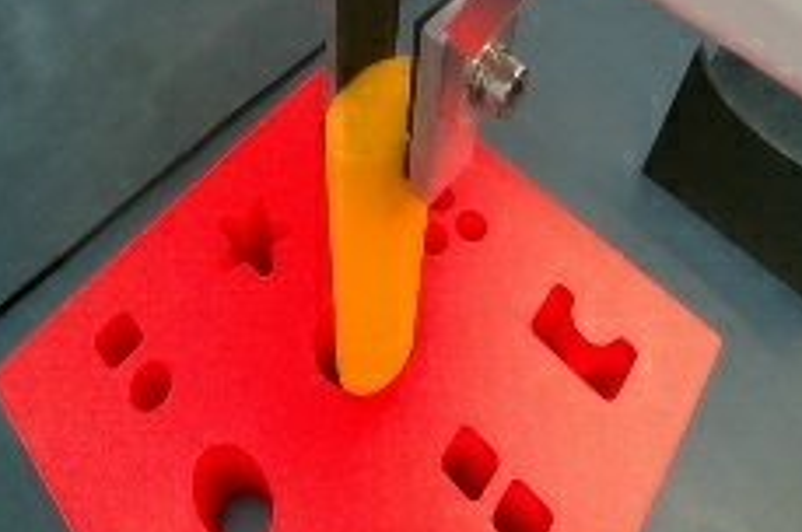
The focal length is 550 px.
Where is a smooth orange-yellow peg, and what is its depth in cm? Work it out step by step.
Pixel: (379, 222)
Opposite edges: (329, 230), (420, 224)
Size in pixels = √((420 - 329)² + (230 - 224)²) = 91 px
True size ≈ 2.7 cm
Distance = focal length · true size / size in pixels = 550 · 2.7 / 91 = 16.3 cm
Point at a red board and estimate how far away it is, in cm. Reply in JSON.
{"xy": [478, 516], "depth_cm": 20.8}
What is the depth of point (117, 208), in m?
0.337
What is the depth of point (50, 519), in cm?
25.6
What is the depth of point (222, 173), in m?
0.288
